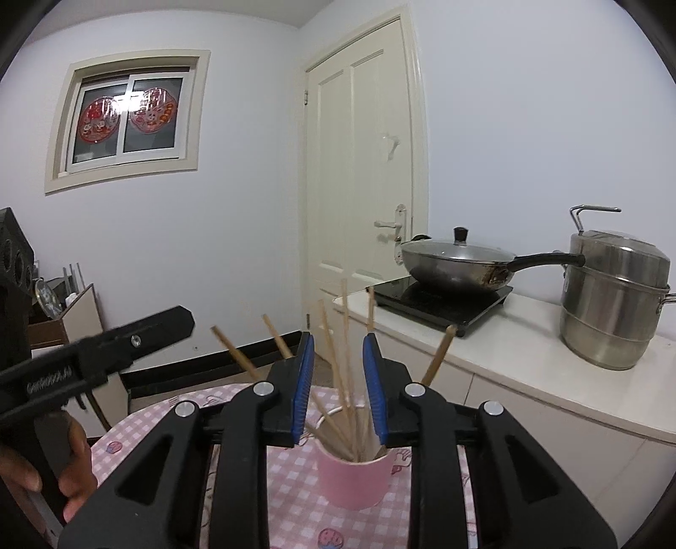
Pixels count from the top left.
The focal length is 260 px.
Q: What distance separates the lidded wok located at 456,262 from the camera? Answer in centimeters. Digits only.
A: 50.1
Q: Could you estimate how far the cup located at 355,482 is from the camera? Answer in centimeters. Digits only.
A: 18.2
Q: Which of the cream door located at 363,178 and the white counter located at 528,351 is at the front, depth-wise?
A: white counter
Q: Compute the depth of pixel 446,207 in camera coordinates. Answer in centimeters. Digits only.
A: 88.1
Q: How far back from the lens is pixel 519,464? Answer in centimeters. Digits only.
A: 4.4
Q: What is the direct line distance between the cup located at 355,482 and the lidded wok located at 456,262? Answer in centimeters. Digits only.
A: 44.9
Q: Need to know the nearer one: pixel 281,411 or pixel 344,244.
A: pixel 281,411
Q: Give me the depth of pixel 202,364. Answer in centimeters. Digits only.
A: 148.2
